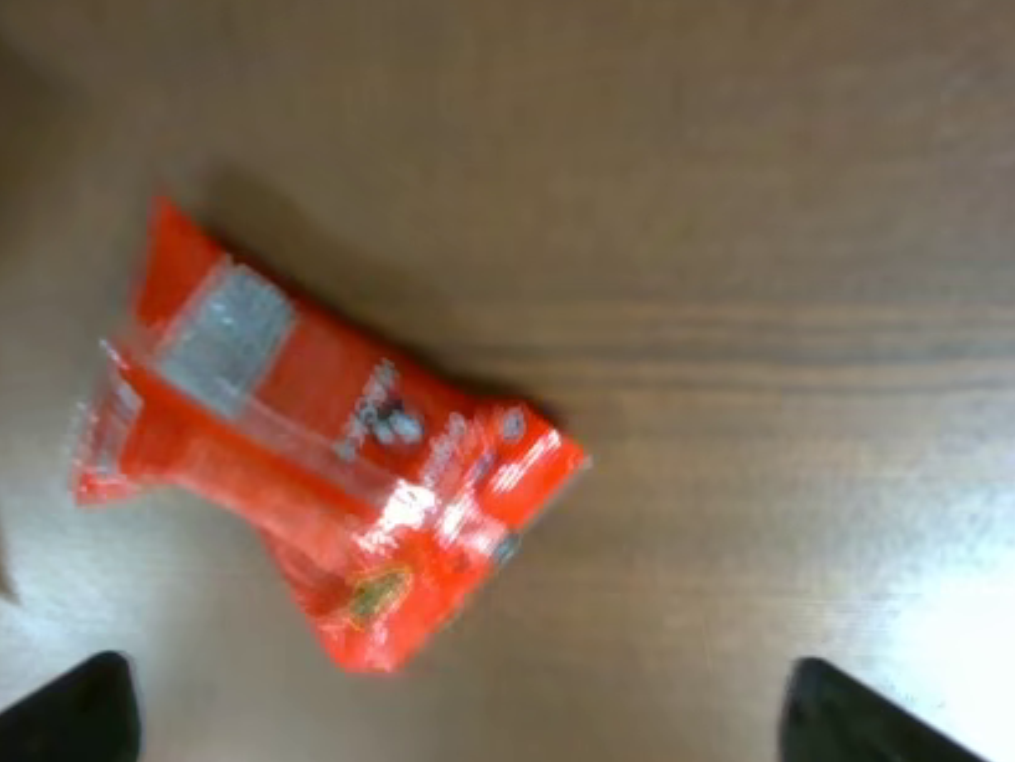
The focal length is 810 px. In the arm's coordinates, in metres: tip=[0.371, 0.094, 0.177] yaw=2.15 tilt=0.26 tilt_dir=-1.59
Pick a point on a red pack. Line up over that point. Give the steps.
Red pack: pixel (390, 475)
Going straight down, the gripper lands at: (581, 353)
Offset right in the picture ≈ -0.059 m
Offset up in the picture ≈ -0.039 m
Picture right, in the arm's axes = (cos(yaw), sin(yaw)) = (cos(2.15), sin(2.15)) = (-0.547, 0.837)
Picture up, in the arm's axes = (-sin(yaw), cos(yaw)) = (-0.837, -0.547)
Move = offset right × picture right + offset up × picture up = -0.059 × (-0.547, 0.837) + (-0.039) × (-0.837, -0.547) = (0.065, -0.028) m
New position = tip + move = (0.371, 0.094) + (0.065, -0.028) = (0.436, 0.066) m
Distance to move = √(0.065² + (-0.028)²) = 0.071 m
Lined up already (within 0.02 m)? 0.071 ≥ 0.02, so no
